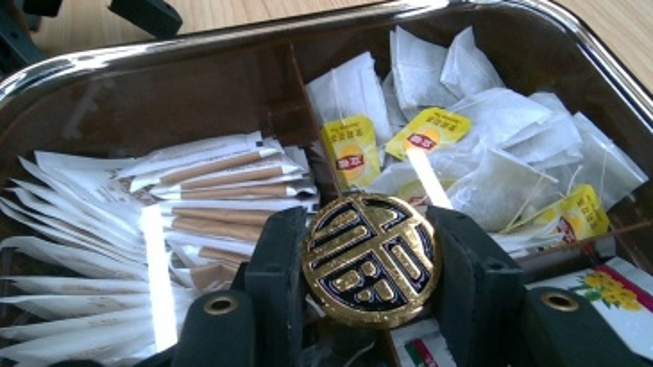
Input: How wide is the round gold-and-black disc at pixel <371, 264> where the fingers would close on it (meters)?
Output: 0.031 m
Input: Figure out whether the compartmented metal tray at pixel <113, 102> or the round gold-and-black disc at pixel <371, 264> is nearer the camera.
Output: the round gold-and-black disc
